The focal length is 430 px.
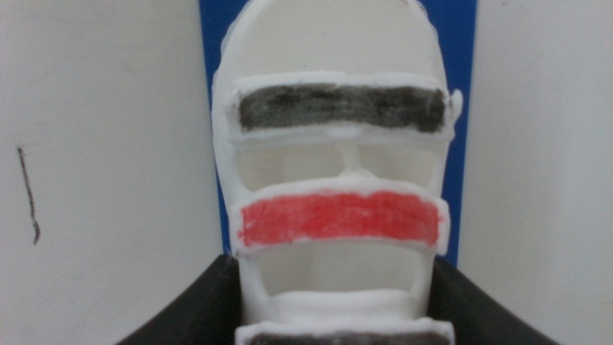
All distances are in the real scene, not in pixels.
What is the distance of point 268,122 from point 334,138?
0.52 inches

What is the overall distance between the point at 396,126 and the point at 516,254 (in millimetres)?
134

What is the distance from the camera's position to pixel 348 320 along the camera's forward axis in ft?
0.269

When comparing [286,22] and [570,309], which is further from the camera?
[570,309]

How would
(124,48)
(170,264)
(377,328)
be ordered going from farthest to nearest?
(170,264) → (124,48) → (377,328)

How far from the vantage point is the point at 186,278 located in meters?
0.179

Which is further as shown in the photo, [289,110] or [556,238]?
[556,238]

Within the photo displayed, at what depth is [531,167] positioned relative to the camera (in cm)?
17.8

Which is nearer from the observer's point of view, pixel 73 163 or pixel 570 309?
pixel 73 163

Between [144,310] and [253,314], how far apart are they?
109 mm

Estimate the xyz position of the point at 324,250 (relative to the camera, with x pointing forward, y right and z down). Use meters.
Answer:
(0.085, 0.005, 0.015)

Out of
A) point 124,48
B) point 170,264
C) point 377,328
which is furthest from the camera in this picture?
point 170,264

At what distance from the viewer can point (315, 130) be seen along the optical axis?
8.3 centimetres

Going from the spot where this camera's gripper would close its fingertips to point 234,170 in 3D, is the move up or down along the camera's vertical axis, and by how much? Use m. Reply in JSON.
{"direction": "up", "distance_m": 0.033}

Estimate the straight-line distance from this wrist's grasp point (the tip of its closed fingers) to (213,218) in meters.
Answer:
0.070

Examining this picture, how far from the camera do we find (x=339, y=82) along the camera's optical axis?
83 millimetres

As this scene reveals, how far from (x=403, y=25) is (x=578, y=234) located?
0.150 m

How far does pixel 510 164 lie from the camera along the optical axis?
17.7 centimetres

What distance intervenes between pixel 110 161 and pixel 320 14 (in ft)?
0.366

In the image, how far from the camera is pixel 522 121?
0.172 metres

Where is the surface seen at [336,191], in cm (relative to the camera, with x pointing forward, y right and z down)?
(8.2, 0.7, 0.3)

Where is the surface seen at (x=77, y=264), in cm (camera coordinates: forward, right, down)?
(17.4, -8.9, 3.6)

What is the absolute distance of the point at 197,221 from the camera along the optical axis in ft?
0.569

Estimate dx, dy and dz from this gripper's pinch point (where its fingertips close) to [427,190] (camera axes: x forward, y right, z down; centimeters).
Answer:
(4.4, 4.1, -2.6)

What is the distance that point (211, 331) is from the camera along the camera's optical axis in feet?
0.286

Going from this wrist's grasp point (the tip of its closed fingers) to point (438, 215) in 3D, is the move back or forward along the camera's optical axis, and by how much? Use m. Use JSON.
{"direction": "forward", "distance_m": 0.047}

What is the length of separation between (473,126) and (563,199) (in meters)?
0.052
